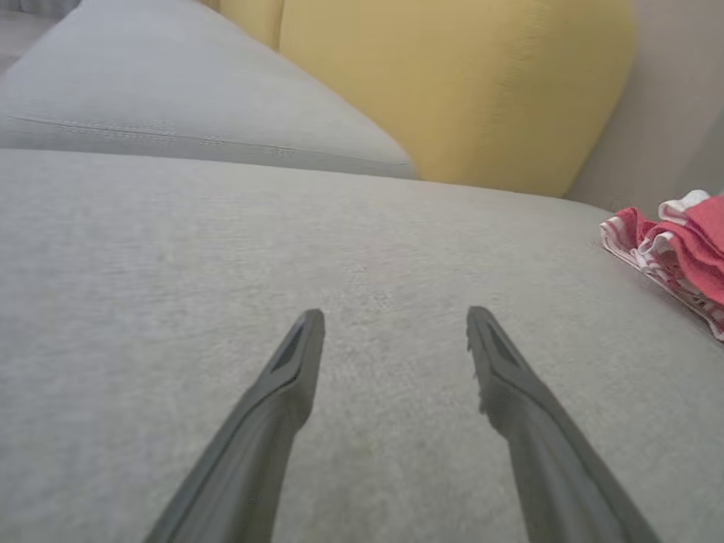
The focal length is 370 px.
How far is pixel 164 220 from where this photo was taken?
0.189m

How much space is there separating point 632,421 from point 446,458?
3.88 inches

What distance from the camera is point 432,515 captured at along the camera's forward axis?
0.327 feet

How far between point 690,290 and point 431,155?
46.2 centimetres

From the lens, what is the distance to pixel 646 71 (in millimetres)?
604

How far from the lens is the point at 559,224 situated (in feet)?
1.167

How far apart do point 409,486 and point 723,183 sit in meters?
0.848

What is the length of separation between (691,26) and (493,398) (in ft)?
2.624

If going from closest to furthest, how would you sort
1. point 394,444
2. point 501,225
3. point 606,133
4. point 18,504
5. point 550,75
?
1. point 18,504
2. point 394,444
3. point 501,225
4. point 550,75
5. point 606,133

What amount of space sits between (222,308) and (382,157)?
48.0cm

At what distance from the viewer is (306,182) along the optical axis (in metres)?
0.281

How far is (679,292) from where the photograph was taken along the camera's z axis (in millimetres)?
276

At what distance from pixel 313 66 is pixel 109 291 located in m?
1.111

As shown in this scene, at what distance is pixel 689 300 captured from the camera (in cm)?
26.8

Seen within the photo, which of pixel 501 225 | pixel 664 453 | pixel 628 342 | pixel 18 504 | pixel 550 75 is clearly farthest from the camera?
pixel 550 75

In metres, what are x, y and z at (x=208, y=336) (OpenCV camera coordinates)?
(-0.053, 0.023, 0.132)

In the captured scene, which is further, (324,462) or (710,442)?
(710,442)

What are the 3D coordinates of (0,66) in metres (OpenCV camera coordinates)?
(-1.449, -0.822, 1.529)

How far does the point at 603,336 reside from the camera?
0.641 feet

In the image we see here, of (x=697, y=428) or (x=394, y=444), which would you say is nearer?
(x=394, y=444)

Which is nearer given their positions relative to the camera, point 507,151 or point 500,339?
point 500,339

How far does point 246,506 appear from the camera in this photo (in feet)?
0.193

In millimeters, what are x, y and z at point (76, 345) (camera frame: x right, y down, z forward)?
(-88, 23, 118)
